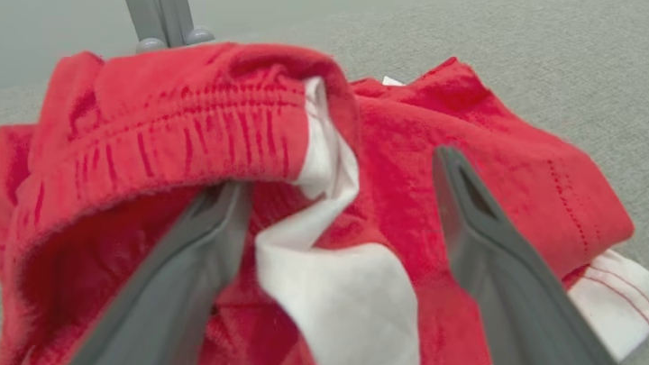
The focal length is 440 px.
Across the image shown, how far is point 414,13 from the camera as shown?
35.2cm

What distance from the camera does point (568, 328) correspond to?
6.4cm

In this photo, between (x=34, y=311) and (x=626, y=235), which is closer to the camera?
(x=34, y=311)

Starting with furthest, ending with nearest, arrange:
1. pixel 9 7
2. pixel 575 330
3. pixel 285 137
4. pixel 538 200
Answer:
1. pixel 9 7
2. pixel 538 200
3. pixel 285 137
4. pixel 575 330

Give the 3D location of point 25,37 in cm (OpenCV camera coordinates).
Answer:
(-35.7, -17.3, 51.0)

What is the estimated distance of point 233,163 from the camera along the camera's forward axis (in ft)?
0.270

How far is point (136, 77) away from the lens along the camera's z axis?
0.298 ft

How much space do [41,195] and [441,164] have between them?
0.081 meters

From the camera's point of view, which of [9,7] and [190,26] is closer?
[9,7]

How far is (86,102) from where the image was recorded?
0.308 feet

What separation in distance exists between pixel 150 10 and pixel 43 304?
0.548m

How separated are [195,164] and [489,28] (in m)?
0.312

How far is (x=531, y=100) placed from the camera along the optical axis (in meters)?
0.255

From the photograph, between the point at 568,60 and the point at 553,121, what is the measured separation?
0.080 m

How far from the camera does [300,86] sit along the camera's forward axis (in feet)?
0.296

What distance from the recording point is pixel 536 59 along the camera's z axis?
0.292 m

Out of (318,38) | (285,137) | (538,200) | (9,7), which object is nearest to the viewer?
(285,137)

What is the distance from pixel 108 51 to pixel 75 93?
0.544 m

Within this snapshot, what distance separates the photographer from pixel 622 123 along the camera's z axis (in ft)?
0.797

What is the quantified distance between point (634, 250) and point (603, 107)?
105 mm

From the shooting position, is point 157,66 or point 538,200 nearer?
point 157,66

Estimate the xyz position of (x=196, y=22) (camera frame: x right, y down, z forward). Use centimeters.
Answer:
(-17.7, -22.2, 60.0)

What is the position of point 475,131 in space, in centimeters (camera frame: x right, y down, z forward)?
(5.7, -1.9, 16.4)
